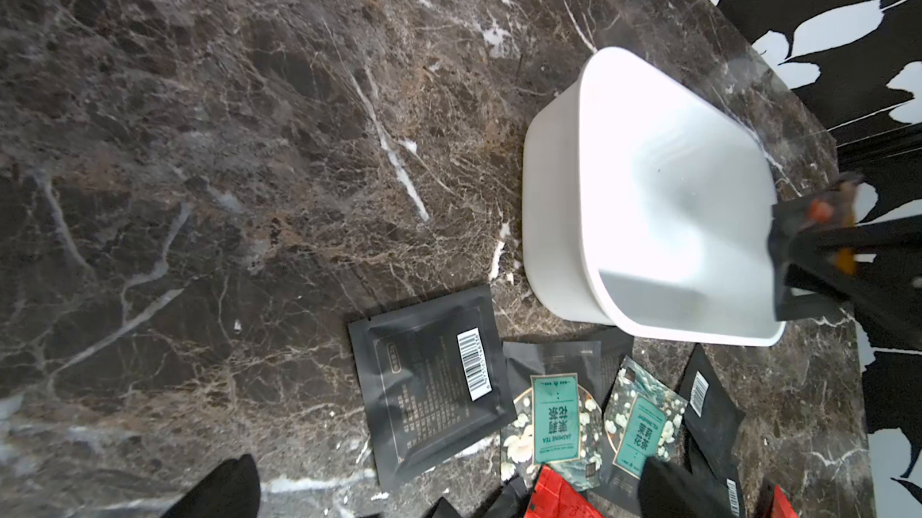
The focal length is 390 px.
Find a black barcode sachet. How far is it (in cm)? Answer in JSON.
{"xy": [429, 385], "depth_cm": 20.4}
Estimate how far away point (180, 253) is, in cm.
15.9
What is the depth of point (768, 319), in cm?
30.1
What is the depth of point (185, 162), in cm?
16.5
